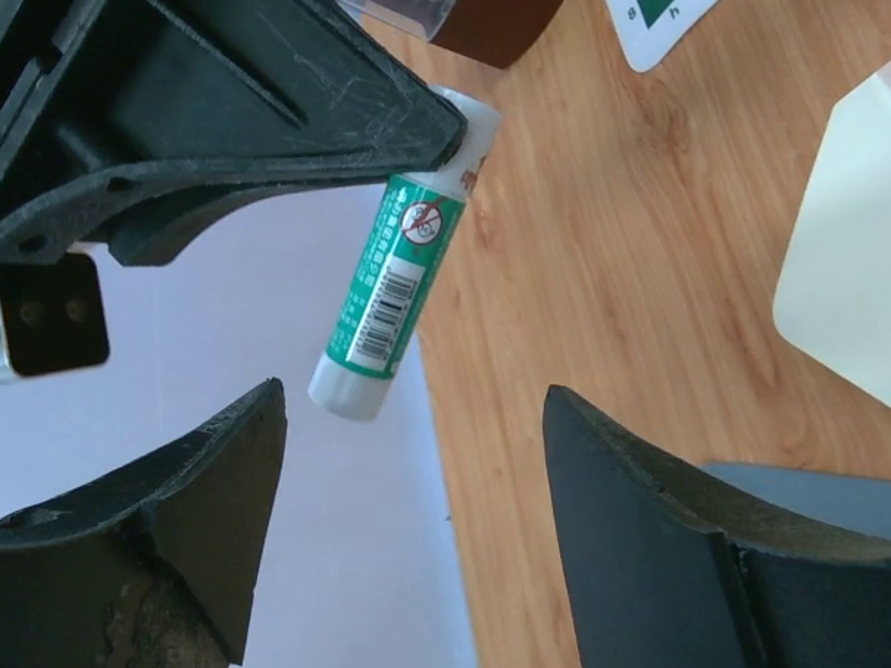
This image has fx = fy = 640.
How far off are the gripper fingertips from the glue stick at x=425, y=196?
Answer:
about 1.8 inches
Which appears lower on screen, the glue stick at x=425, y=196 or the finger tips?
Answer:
the finger tips
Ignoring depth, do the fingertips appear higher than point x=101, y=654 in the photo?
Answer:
yes
